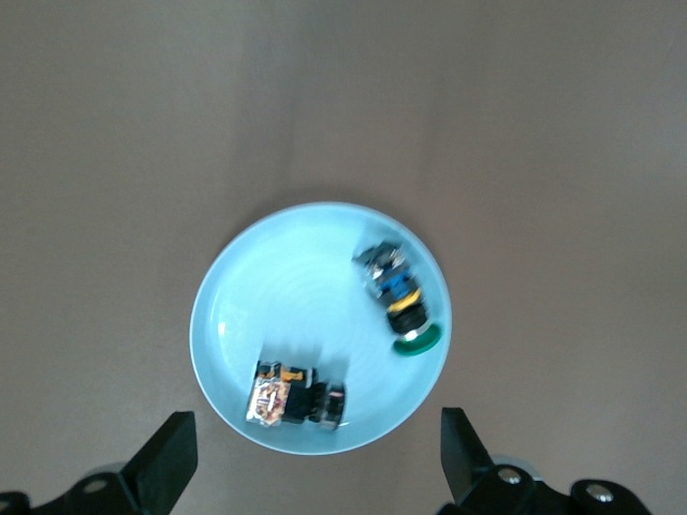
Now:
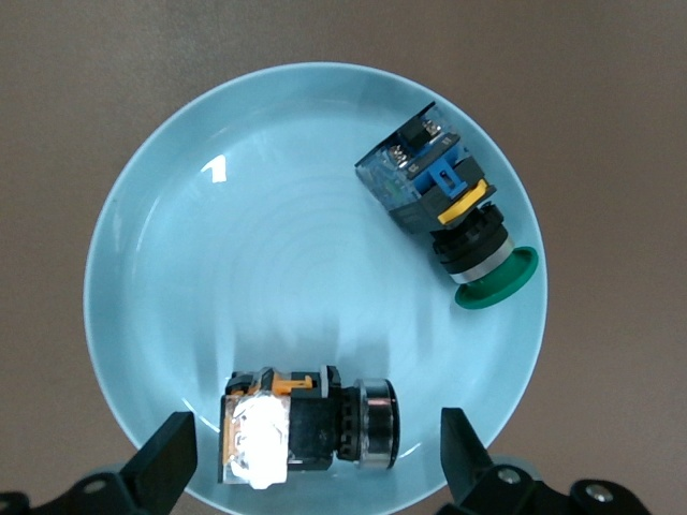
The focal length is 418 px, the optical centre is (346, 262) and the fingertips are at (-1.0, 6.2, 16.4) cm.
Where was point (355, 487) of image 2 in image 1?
[314, 436]
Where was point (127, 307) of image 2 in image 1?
[208, 317]
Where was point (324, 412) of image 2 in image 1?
[306, 395]
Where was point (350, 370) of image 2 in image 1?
[324, 372]
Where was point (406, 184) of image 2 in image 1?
[375, 286]
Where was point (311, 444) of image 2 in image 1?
[296, 410]
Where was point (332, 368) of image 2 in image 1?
[315, 370]
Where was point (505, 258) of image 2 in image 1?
[423, 331]
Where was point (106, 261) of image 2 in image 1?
[204, 296]
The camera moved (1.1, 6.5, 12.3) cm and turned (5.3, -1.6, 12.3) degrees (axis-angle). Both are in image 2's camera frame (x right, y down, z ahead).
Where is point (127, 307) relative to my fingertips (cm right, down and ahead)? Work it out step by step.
Same point in image 1: (208, 317)
Lens distortion: small
With the camera's turn undone = (208, 317) rotated by (-5.3, 1.6, -12.3) degrees = (237, 383)
Disparity in x = 237 - 127 = 110 px
Pixels from centre = 237 - 346 = -109 px
Depth = (focal length · move right - pixels from centre · move ahead) / disparity = (418 · 1.1 - (-109) · 12.3) / 110 = (459.8 - (-1340.7)) / 110 = 1800.5 / 110 = 16.4 cm
Right of the camera = (x - centre x) · depth / focal length = (127 - 346) · 16.4 / 418 = -8.6 cm
Down from the camera = (y - centre y) · depth / focal length = (307 - 262) · 16.4 / 418 = 1.8 cm
Offset = (right, down, depth) - fingertips = (-8.6, 1.8, 16.4) - (-1.0, 6.2, 16.4) = (-7.6, -4.4, 0.0) cm
Between the fingers? no
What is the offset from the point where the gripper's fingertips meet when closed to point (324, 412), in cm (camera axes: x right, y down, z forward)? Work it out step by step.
Same point in image 1: (306, 395)
Lens distortion: small
With the camera's turn undone = (306, 395) rotated by (-5.3, 1.6, -12.3) degrees = (351, 443)
Disparity in y = 443 - 412 = 31 px
Pixels from centre = 443 - 262 = 181 px
Depth = (focal length · move down - pixels from centre · move ahead) / disparity = (418 · 6.5 - 181 · 12.3) / 31 = (2717 - 2226.3) / 31 = 490.7 / 31 = 15.8 cm
Right of the camera = (x - centre x) · depth / focal length = (324 - 346) · 15.8 / 418 = -0.8 cm
Down from the camera = (y - centre y) · depth / focal length = (412 - 262) · 15.8 / 418 = 5.7 cm
Offset = (right, down, depth) - fingertips = (-0.8, 5.7, 15.8) - (-1.0, 6.2, 16.4) = (0.2, -0.5, -0.6) cm
Between the fingers? yes
